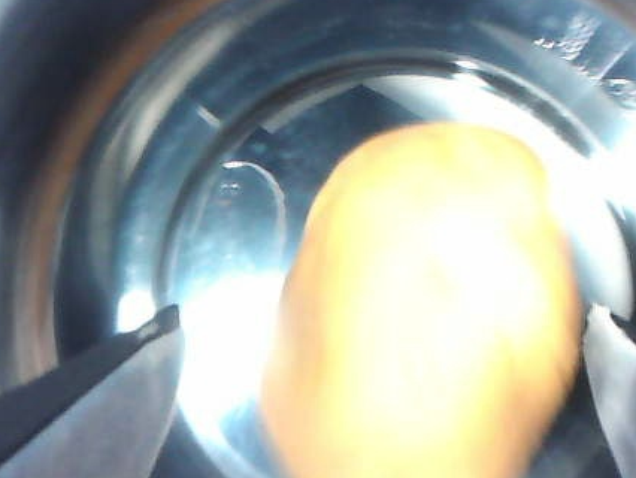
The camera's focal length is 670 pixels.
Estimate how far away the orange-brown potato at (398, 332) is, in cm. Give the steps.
Actual size ≈ 5.6 cm
Opposite edges: (281, 306), (574, 373)
Size in pixels = √((574 - 281)² + (373 - 306)²) = 301 px
Distance = focal length × actual size / size in pixels = 670 × 5.6 / 301 = 12.5 cm
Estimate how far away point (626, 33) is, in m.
0.154
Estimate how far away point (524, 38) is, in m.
0.167
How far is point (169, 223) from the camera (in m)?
0.180
